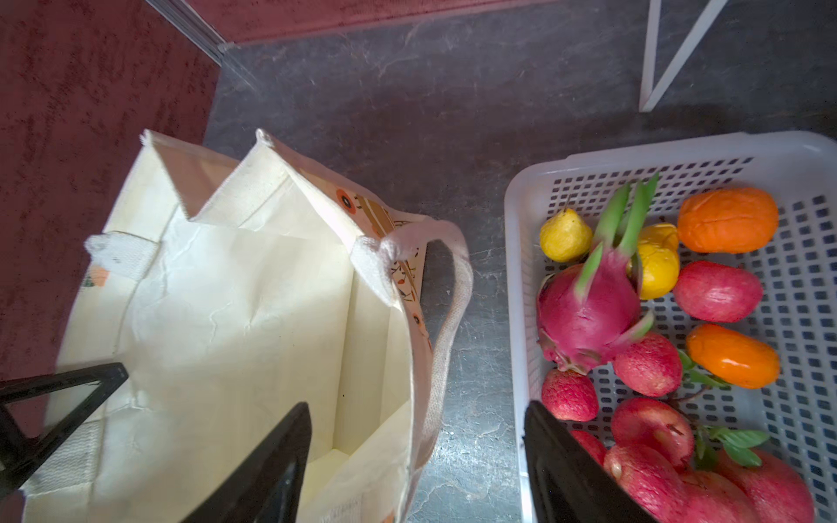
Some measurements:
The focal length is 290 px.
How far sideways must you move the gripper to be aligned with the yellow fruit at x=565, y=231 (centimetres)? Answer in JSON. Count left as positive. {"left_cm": -16.9}
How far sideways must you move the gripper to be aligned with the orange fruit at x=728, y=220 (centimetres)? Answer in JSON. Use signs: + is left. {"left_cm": -28.9}
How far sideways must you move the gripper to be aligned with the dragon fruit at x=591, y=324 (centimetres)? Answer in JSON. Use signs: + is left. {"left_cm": -16.6}
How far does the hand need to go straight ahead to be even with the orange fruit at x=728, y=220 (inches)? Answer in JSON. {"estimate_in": 7.3}
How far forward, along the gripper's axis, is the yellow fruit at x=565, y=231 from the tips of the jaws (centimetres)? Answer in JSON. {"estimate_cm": 23.3}
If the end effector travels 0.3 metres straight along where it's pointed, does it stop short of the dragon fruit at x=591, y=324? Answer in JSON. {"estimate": false}
